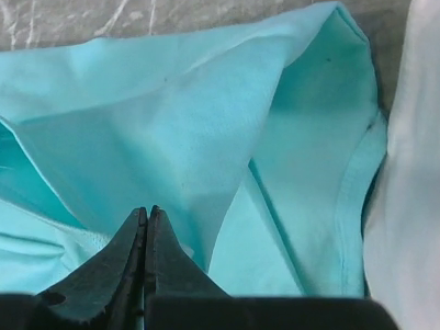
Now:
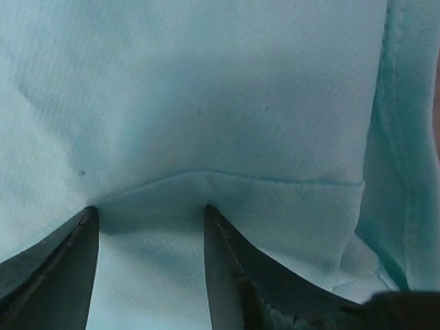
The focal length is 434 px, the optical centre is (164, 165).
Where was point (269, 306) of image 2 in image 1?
on the gripper
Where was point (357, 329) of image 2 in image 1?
on the gripper
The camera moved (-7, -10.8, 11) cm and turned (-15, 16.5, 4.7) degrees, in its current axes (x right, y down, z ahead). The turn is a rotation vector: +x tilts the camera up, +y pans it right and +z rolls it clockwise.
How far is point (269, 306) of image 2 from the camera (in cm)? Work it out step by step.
Match in image 1: it moves with the camera, so can't triangulate
Estimated depth ≈ 6.8 cm
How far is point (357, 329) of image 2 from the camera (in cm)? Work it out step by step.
Match in image 1: it moves with the camera, so can't triangulate
Estimated depth ≈ 3.8 cm
